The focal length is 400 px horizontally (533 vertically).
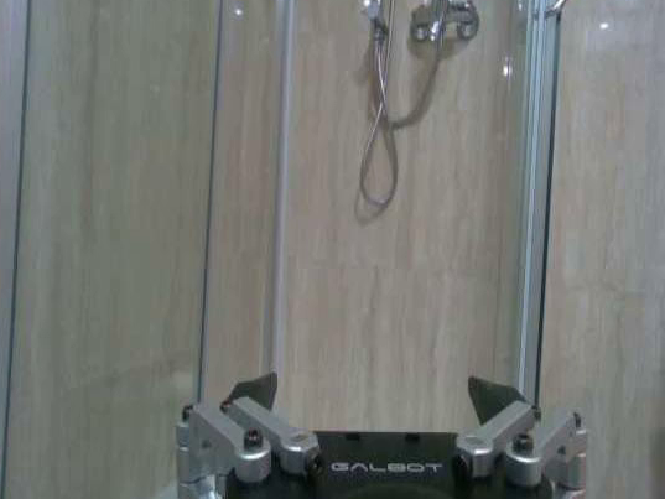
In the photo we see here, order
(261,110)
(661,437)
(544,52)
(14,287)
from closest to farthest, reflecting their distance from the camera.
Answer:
1. (14,287)
2. (544,52)
3. (661,437)
4. (261,110)

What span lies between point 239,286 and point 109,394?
1.677 feet

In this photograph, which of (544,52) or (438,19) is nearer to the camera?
(544,52)

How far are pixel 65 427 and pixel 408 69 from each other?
3.562 feet

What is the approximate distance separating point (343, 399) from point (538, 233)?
73.1cm

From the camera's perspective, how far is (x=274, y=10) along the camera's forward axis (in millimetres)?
1355

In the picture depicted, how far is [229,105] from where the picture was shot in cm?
114.6

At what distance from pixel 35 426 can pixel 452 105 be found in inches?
44.27

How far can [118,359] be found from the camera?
77.9cm

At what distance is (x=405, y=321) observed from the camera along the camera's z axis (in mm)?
1217

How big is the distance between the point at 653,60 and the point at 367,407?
1084mm

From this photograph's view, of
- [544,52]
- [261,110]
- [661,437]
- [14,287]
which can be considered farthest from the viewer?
[261,110]

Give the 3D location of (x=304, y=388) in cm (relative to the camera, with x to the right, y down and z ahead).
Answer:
(-9.0, 33.7, 132.1)

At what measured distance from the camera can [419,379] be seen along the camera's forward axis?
119.8 centimetres

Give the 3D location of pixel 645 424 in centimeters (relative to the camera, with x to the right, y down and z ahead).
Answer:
(81.7, 34.2, 100.4)

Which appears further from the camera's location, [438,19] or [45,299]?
[438,19]

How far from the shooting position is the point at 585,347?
1.06 metres

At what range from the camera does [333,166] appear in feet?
4.30

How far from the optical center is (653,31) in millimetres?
1043

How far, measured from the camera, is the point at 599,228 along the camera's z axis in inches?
41.84

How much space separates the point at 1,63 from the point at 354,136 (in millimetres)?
867

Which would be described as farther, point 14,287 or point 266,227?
point 266,227

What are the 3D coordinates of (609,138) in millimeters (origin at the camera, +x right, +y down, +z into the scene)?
(762, -230, 1066)
